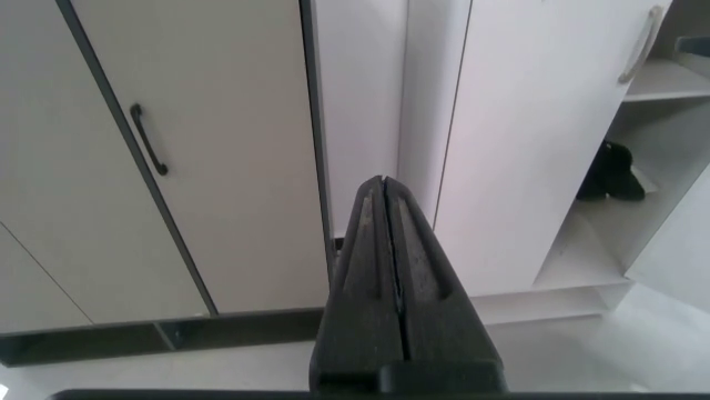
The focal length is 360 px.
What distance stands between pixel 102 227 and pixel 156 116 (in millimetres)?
243

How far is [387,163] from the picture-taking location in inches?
36.30

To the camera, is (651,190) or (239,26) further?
(651,190)

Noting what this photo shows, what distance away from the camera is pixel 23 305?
0.704m

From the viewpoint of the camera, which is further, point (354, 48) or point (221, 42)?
point (354, 48)

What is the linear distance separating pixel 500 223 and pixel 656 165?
1.256ft

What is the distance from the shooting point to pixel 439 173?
0.606 m

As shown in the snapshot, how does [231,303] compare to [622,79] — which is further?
[231,303]

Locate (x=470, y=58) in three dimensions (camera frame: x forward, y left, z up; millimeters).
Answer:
(497, -160, 202)

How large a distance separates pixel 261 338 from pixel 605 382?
0.809 metres

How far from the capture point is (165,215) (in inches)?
23.60

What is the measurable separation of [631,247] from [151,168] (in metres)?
0.995

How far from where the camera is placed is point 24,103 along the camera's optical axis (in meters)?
0.466

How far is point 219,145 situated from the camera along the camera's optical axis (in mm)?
531

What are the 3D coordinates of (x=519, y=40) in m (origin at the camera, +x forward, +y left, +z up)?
(0.489, -0.225, 0.223)

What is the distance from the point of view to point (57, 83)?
17.90 inches

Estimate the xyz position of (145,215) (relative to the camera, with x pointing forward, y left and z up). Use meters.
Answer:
(0.595, 0.343, -0.016)

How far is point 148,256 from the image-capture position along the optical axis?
0.653m

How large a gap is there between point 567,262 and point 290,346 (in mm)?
708

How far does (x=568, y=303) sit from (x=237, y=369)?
0.842 metres

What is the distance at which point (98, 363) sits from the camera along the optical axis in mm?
854
